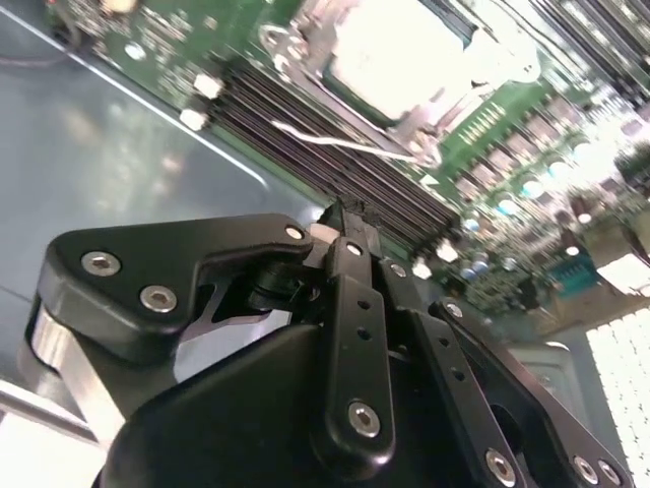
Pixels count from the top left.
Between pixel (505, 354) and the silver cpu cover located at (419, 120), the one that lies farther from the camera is the silver cpu cover located at (419, 120).
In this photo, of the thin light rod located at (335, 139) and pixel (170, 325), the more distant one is the thin light rod located at (335, 139).
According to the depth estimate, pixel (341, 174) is 21.6 centimeters from the camera.
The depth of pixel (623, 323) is 19.5 centimeters.
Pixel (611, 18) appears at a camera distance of 14.5 centimeters.
